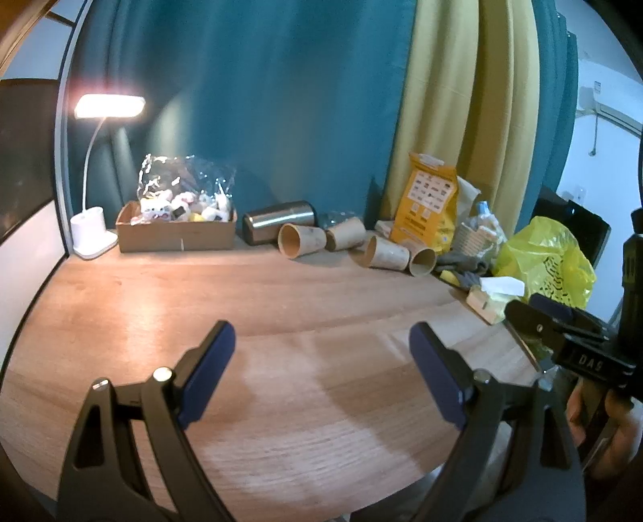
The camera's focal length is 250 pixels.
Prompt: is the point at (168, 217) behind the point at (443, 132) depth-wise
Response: nope

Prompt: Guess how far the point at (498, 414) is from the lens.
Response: 4.9 cm

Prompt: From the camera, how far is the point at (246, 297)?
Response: 37.1 cm

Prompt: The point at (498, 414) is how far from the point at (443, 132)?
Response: 76.8 cm

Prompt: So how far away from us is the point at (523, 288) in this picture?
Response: 39.4 cm

